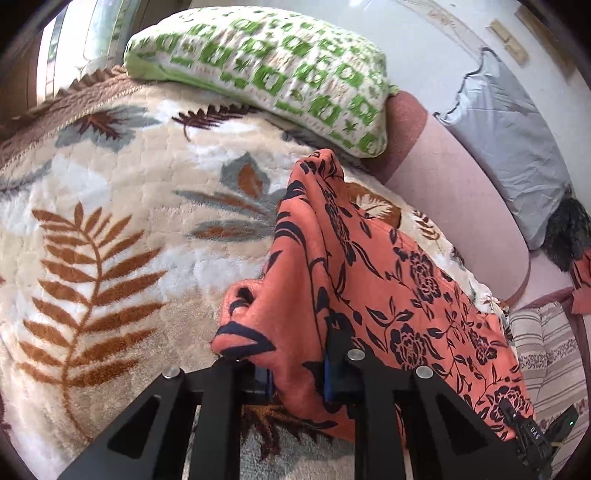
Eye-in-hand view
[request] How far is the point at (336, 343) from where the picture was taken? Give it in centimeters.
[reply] approximately 8.9 centimeters
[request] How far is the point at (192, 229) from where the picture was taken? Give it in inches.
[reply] approximately 6.6 inches
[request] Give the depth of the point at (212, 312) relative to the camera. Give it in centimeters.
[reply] approximately 14.2 centimeters
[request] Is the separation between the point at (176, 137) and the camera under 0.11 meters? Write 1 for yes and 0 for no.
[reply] 0
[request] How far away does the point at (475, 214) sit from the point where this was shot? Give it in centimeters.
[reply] approximately 42.9 centimeters
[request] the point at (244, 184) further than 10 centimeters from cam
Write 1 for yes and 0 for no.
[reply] 1
